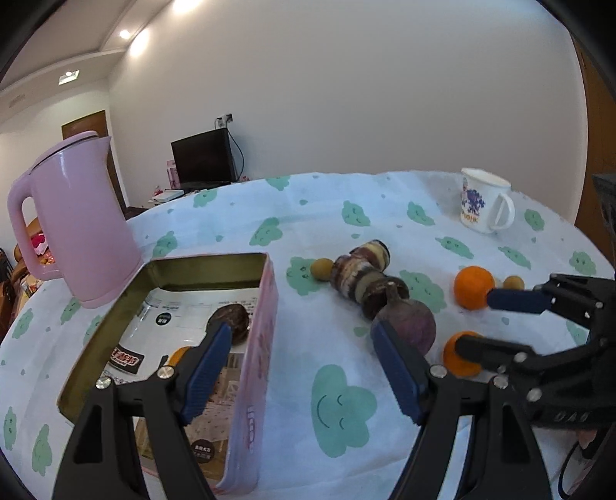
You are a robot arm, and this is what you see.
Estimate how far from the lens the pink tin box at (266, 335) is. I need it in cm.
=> 17
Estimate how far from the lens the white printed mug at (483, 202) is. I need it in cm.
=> 29
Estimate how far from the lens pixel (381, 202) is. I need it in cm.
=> 39
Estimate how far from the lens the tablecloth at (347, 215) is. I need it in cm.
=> 37
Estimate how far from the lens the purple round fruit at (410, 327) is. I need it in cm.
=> 14
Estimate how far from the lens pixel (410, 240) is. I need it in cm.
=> 31
